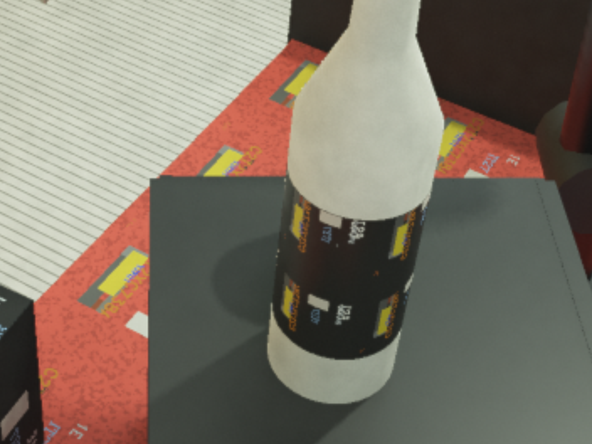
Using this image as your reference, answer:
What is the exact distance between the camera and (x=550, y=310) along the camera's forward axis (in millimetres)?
823

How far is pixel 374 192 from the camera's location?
637 mm

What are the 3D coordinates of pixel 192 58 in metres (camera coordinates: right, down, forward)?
(-0.225, -0.356, 2.797)

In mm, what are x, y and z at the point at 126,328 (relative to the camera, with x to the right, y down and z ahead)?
(-147, 93, 1128)

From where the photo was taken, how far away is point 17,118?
8.560 feet

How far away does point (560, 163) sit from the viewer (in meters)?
1.058

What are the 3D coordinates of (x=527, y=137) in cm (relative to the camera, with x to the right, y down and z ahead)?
(23.9, -8.8, 135.7)

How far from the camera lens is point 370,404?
29.86 inches

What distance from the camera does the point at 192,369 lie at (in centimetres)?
76.5

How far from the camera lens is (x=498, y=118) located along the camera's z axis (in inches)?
54.36

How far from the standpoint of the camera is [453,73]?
54.08 inches

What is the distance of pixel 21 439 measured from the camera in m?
0.989
